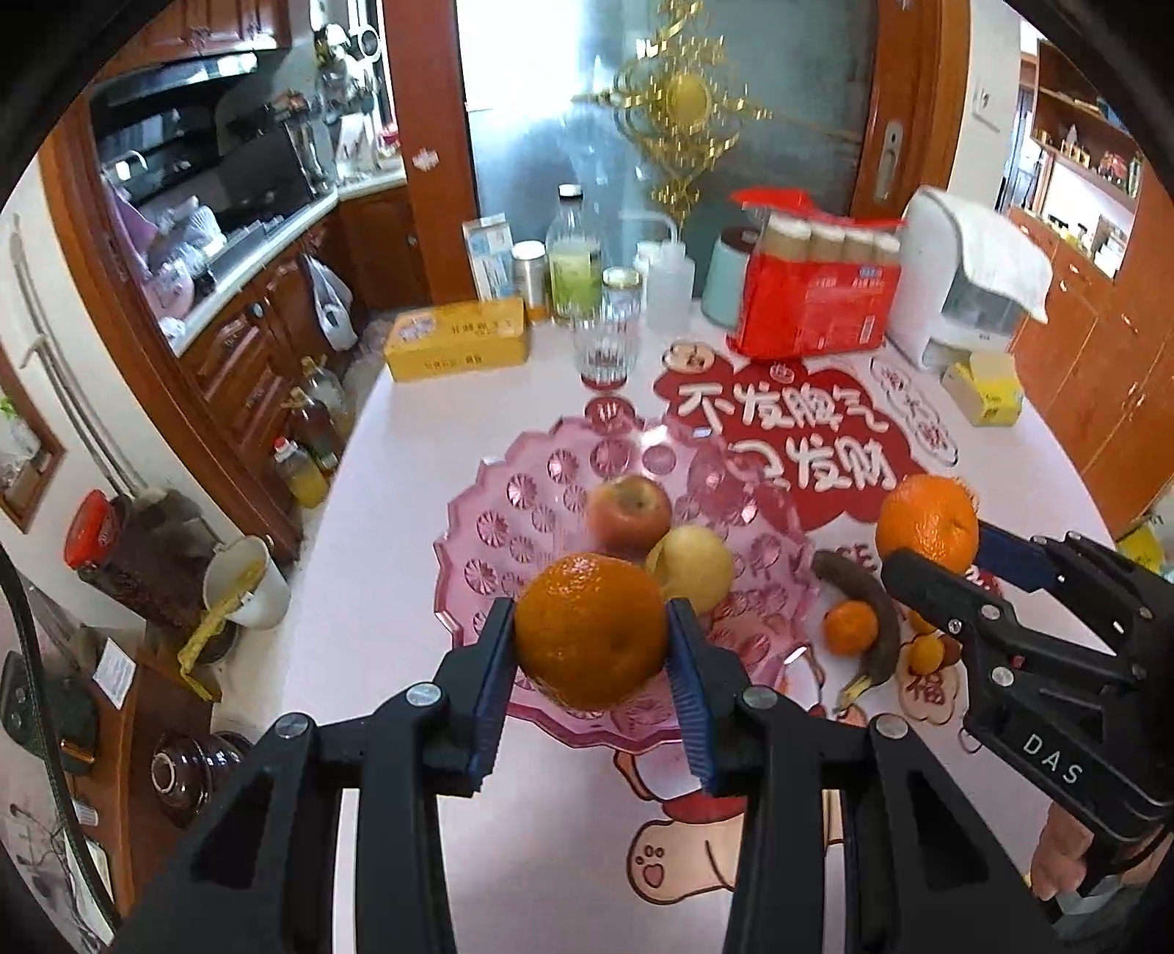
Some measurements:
Which is longer when measured in real life, the orange at pixel (588, 621) or the yellow box at pixel (470, 336)? yellow box
Hey, how would you shift the orange at pixel (588, 621) so it ends up where the yellow box at pixel (470, 336) is? Use the camera's left/right, up/down and forward/back. In cm, please. Roughly is fine. Count left and down and forward as positive. [14, -23, 42]
Imagine sliding the red package at pixel (800, 310) to where the orange at pixel (588, 621) is: how far left/right, up/down and forward/back does it go, by the camera's axes? In cm, please. Roughly is fine. Positive means left and down and forward. [27, 27, -39]
